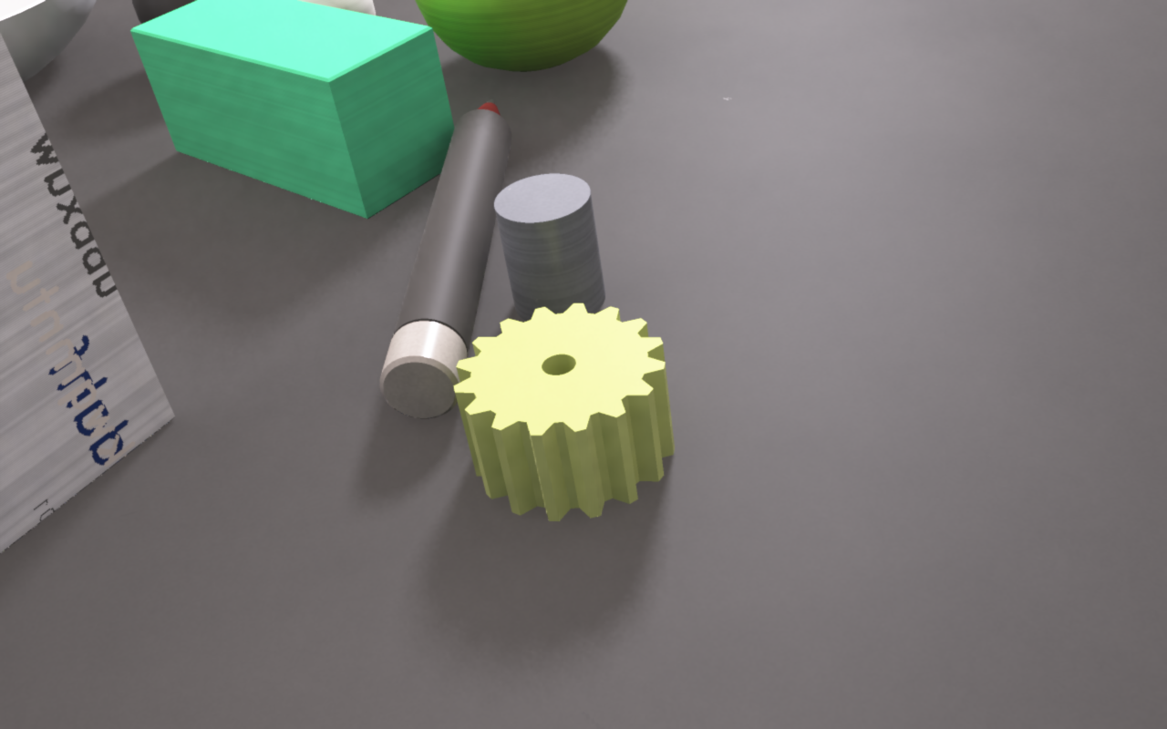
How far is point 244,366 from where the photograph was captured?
28.1cm

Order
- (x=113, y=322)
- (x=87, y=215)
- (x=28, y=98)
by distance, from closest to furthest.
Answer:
1. (x=28, y=98)
2. (x=113, y=322)
3. (x=87, y=215)

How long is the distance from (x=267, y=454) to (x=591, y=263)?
0.09 metres

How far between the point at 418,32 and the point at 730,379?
0.15 metres

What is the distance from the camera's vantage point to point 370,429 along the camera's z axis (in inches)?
10.04

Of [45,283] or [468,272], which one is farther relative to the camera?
[468,272]

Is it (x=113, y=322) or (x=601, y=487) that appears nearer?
(x=601, y=487)

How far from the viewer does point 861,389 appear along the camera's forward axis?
0.799ft

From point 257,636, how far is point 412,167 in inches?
6.65

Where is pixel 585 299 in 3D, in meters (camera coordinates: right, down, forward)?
(0.001, -0.016, 0.275)

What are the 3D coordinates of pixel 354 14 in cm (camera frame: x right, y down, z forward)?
(-6.9, -10.6, 34.6)

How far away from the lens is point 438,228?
0.943ft

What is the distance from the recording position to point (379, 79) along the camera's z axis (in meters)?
0.32

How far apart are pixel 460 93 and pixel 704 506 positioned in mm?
223

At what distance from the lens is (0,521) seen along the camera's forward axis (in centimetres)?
23.6

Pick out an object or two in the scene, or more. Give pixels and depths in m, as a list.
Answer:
- cylinder (551,244): 0.263 m
- marker (449,270): 0.272 m

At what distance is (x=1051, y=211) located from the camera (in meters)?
0.29

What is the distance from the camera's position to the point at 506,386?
0.734 feet
